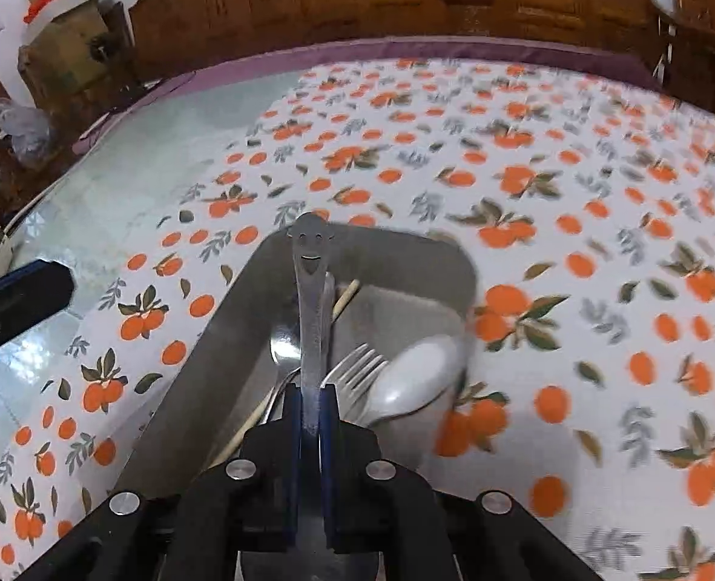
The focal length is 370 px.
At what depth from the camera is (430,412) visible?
18.4 centimetres

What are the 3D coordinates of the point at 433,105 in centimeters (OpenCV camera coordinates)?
(9.4, -21.3, 39.1)

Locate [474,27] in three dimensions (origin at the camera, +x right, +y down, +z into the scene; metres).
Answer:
(0.379, -0.785, 0.879)

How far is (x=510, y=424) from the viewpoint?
0.567 feet

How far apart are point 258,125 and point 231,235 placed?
0.714 feet

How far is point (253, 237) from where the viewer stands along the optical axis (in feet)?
0.99

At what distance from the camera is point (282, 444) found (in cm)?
8.6

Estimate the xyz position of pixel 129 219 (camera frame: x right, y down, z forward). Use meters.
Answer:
(-0.275, -0.091, 0.389)

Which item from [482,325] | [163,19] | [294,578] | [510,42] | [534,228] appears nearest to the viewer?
[294,578]

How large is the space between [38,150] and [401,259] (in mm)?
1861

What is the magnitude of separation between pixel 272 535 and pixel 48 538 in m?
0.26

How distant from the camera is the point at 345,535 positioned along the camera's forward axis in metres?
0.07

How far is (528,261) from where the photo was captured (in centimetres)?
23.3

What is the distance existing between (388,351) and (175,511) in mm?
157

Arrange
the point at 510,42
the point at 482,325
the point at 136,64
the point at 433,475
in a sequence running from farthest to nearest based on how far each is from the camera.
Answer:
the point at 136,64 > the point at 510,42 > the point at 482,325 > the point at 433,475

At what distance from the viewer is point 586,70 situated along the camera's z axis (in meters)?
0.68

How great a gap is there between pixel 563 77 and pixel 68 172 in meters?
0.93

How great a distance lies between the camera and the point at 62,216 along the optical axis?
0.47m

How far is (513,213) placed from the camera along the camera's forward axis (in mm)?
263

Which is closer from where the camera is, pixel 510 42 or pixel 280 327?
pixel 280 327

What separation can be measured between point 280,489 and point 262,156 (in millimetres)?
382

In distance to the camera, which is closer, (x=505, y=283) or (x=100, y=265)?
(x=505, y=283)

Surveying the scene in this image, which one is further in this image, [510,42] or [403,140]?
[510,42]
